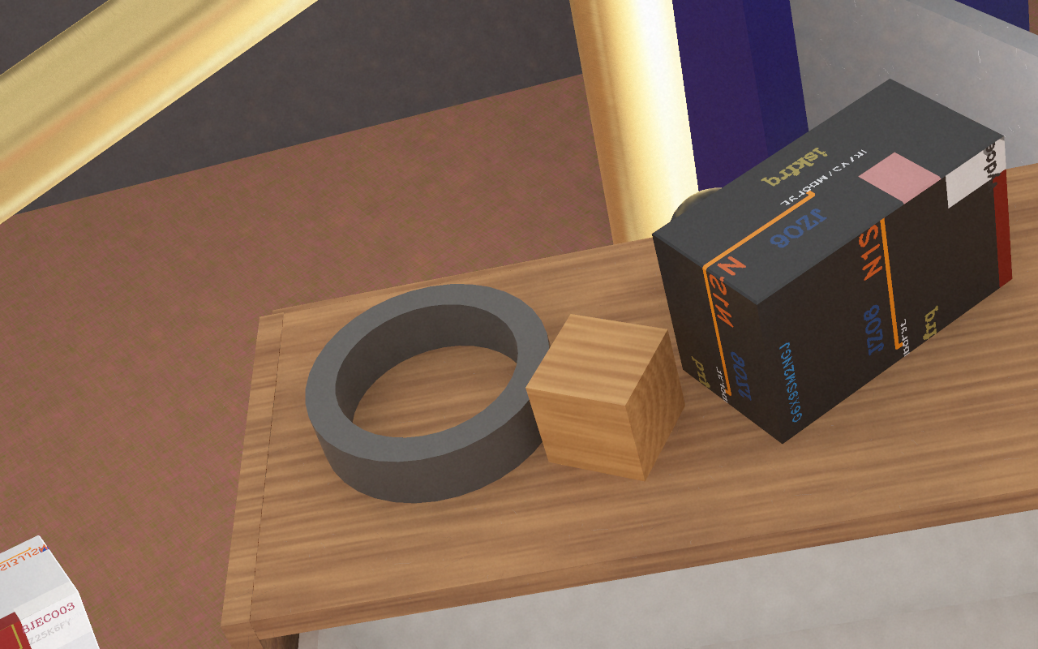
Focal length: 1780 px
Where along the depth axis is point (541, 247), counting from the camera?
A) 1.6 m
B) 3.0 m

B)

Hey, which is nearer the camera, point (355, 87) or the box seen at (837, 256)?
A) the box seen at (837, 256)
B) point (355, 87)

A)

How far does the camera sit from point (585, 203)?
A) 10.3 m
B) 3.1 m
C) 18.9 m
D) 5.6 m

B)

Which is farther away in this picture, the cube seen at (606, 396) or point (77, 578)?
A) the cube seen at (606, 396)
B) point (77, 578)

B)

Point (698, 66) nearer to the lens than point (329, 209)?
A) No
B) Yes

B)

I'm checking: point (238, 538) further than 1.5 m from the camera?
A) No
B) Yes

A)

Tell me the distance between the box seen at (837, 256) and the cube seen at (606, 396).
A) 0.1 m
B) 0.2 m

A)

